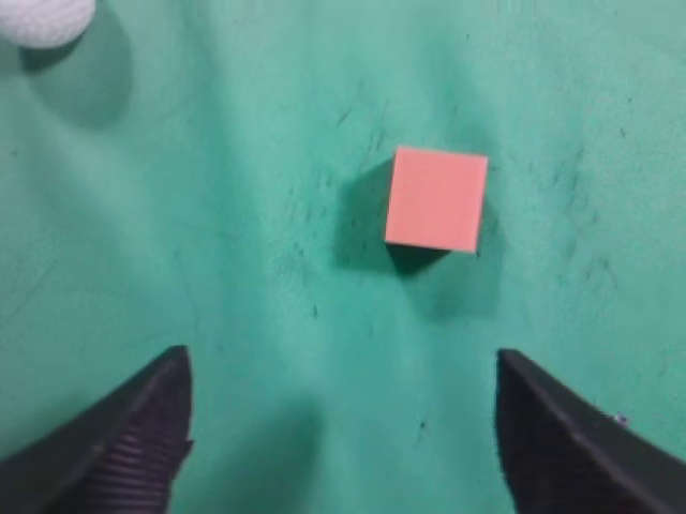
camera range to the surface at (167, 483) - 100 millimeters
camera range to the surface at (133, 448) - 84 millimeters
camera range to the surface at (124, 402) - 88 millimeters
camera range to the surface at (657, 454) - 78 millimeters
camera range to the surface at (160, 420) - 94 millimeters
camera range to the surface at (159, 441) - 94 millimeters
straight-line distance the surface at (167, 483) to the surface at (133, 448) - 21 millimeters
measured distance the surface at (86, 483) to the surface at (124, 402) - 20 millimeters
